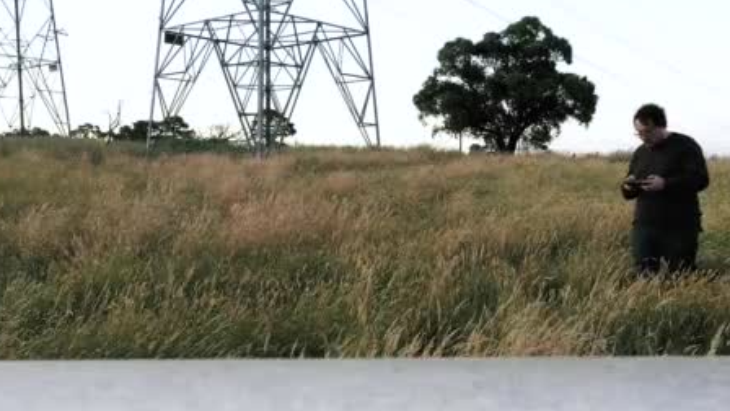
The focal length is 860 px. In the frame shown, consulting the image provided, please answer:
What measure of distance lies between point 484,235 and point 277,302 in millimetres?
2165

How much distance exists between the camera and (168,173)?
1349cm

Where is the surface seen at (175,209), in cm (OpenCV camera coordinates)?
(-172, 4, 774)

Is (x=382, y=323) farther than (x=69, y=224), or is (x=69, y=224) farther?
(x=69, y=224)

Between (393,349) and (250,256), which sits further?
(250,256)

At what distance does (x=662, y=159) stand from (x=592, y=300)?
1.68 meters

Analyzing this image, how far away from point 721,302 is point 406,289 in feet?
5.28

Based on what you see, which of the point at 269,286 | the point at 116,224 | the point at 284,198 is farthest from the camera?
the point at 284,198

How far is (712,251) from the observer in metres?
6.74

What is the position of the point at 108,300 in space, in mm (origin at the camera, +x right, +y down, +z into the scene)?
(-1415, 526, 4701)

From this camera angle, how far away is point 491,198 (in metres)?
10.6

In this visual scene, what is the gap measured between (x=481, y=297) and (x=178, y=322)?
1640mm

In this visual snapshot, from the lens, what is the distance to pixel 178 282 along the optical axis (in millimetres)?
4873

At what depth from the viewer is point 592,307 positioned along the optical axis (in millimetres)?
4252

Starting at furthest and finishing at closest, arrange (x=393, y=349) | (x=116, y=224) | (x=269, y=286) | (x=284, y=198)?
(x=284, y=198) → (x=116, y=224) → (x=269, y=286) → (x=393, y=349)

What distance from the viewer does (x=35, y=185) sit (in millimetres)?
10781

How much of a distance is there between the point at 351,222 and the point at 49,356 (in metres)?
3.32

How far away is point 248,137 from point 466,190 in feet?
32.1

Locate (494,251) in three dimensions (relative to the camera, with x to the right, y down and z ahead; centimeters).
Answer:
(90, 32, 602)

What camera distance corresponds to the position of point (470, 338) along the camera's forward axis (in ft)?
12.1

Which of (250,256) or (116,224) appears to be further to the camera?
(116,224)

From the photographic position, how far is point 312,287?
197 inches

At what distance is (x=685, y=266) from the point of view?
553 cm
